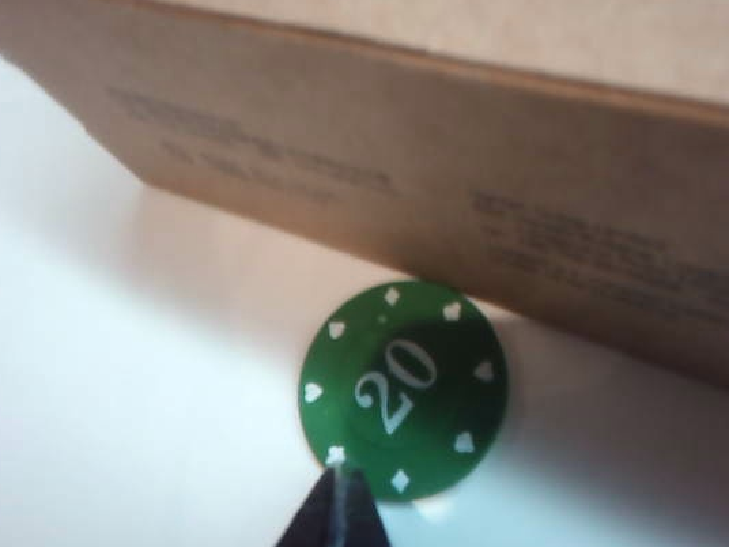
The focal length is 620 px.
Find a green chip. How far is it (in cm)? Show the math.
Pixel: (403, 381)
Endpoints: (319, 333), (492, 441)
Size in pixels = sqrt((492 - 319)**2 + (441 - 333)**2) = 204 px
True size ~ 3.8 cm
Depth = focal length * true size / size in pixels = 620 * 3.8 / 204 = 11.5 cm
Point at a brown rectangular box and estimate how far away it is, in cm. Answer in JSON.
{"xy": [333, 75], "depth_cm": 6.7}
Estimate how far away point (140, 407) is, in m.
0.125
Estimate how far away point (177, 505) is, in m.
0.114
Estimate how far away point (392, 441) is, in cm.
10.7
